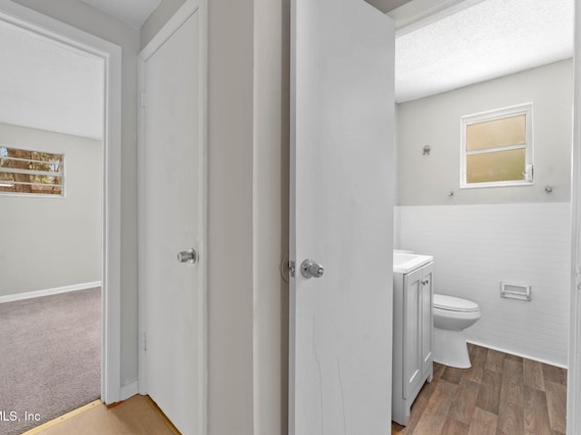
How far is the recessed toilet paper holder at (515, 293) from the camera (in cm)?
239.5
